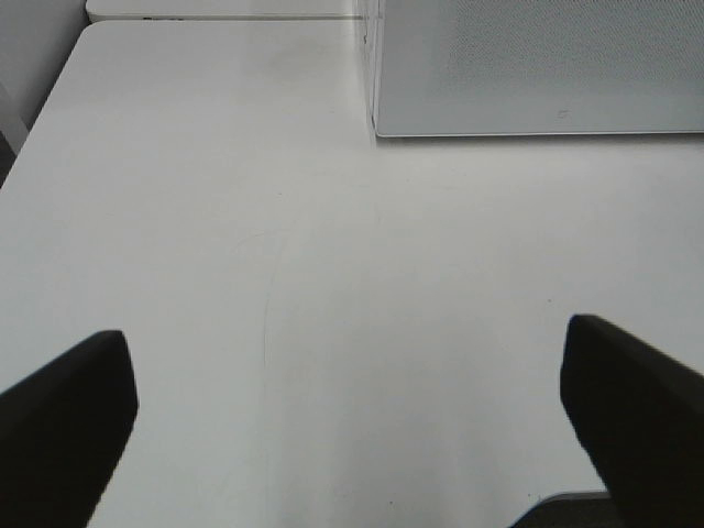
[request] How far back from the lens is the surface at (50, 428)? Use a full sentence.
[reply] From where the picture was taken, the surface at (50, 428) is about 3.6 inches away.
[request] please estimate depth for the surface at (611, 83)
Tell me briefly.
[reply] The depth at the surface at (611, 83) is 19.7 inches.
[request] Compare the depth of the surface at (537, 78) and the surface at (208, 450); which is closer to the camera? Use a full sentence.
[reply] The nearer to the camera, of the surface at (537, 78) and the surface at (208, 450), is the surface at (208, 450).
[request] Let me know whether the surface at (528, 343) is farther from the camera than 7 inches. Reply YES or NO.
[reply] YES
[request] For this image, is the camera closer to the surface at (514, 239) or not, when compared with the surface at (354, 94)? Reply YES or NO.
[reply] YES
